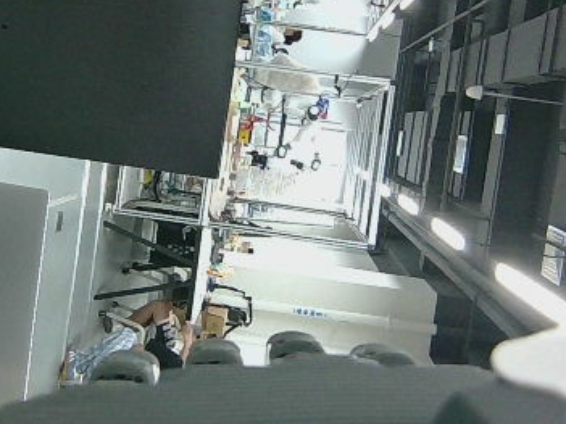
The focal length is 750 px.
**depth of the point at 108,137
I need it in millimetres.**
763 millimetres

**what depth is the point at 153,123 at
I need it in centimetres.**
75.8 centimetres

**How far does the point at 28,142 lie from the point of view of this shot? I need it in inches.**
30.2 inches

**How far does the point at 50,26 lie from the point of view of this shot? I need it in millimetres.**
740 millimetres

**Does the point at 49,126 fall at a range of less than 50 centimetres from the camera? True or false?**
False

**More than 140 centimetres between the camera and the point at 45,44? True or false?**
False

